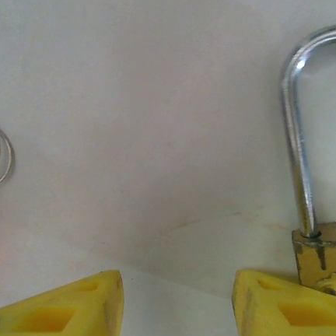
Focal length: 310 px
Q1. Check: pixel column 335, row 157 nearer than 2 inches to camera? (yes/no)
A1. No

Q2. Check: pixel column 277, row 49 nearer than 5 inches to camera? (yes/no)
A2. Yes

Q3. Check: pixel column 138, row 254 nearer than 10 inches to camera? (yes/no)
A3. Yes

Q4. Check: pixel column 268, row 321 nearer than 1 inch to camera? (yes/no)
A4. No

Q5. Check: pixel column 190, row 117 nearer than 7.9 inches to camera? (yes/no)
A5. Yes

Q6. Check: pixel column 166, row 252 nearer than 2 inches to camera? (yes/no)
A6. No

